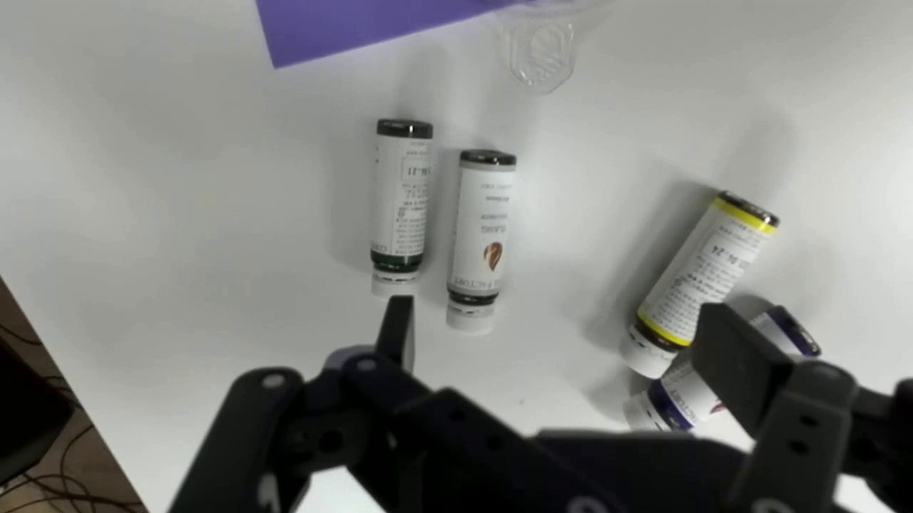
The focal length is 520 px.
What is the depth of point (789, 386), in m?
0.11
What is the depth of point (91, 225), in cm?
29.5
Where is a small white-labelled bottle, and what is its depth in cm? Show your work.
Position in the image: (486, 164)
Endpoints: (470, 332), (489, 150)
Size in pixels = √((489 − 470)² + (332 − 150)²) = 183 px
True size ≈ 8.1 cm
Depth = focal length × true size / size in pixels = 520 × 8.1 / 183 = 23.0 cm
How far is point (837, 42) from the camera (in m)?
0.19
